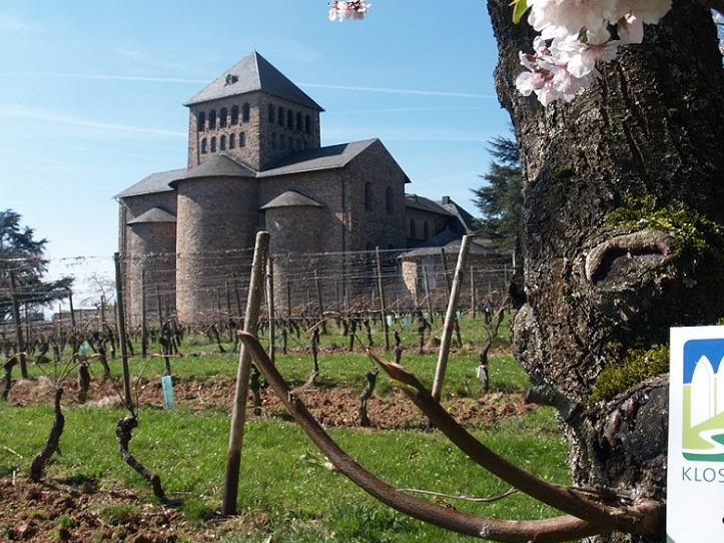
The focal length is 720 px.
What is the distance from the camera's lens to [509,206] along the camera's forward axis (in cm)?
3965

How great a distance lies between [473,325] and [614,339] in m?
18.0

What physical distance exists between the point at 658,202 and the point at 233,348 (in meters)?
17.7

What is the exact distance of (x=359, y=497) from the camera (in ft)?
15.8

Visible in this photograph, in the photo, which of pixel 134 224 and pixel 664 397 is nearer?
pixel 664 397

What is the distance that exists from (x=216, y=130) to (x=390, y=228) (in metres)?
13.2

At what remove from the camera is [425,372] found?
1102 cm

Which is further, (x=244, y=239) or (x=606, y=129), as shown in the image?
(x=244, y=239)

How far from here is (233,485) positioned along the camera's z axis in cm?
458

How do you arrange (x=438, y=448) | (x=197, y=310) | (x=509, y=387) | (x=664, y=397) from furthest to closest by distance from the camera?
(x=197, y=310) → (x=509, y=387) → (x=438, y=448) → (x=664, y=397)

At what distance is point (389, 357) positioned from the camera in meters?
14.1

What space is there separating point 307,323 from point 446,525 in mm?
20874

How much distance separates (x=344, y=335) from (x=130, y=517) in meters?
14.7

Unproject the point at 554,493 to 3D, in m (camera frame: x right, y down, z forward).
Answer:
(0.40, 0.47, 1.51)

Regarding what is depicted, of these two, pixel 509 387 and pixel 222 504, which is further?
pixel 509 387

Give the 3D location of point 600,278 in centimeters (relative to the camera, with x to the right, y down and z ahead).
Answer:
(68, 2, 204)

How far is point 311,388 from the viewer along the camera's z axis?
993 cm

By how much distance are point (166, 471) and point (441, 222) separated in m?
49.0

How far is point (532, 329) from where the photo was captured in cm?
232

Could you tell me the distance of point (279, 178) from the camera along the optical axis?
42851 millimetres

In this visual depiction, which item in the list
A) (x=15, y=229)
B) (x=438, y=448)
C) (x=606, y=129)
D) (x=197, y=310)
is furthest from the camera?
(x=15, y=229)

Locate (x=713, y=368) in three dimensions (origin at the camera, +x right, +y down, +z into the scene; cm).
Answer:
(74, 20, 150)

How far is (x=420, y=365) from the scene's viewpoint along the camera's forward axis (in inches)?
474
